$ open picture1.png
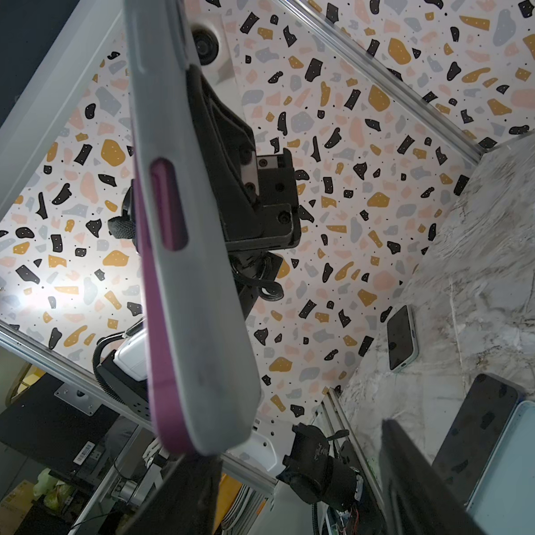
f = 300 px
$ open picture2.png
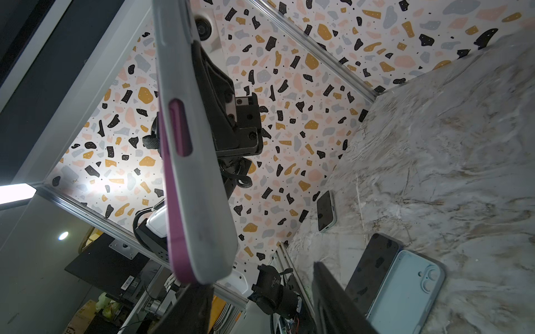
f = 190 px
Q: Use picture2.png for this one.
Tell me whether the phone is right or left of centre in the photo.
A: right
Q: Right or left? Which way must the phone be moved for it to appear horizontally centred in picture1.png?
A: left
